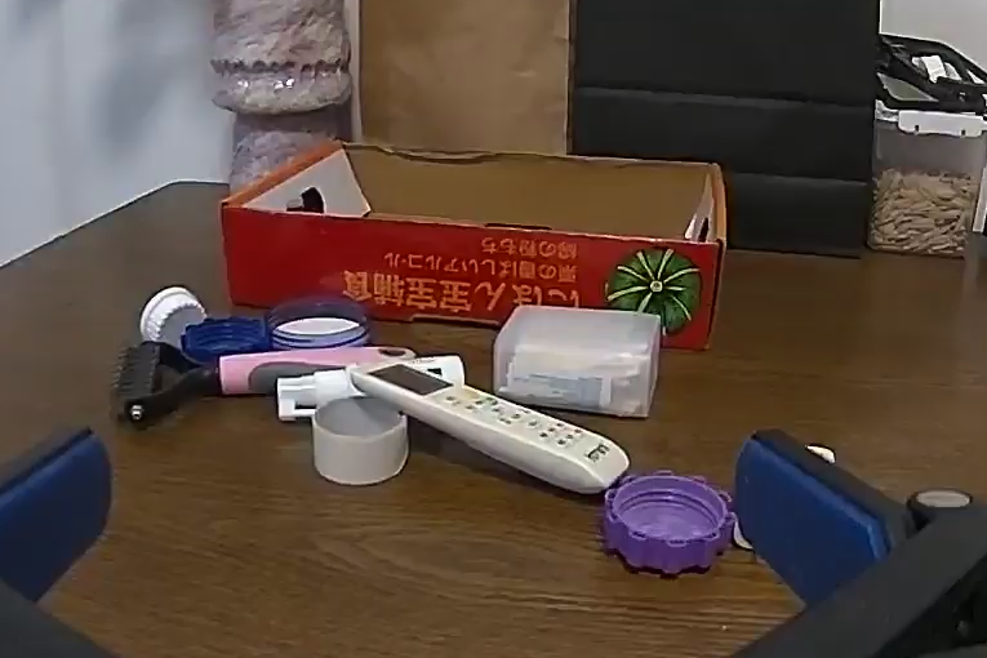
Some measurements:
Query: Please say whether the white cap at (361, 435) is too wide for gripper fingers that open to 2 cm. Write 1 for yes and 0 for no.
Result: 1
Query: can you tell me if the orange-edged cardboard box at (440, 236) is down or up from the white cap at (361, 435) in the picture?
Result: up
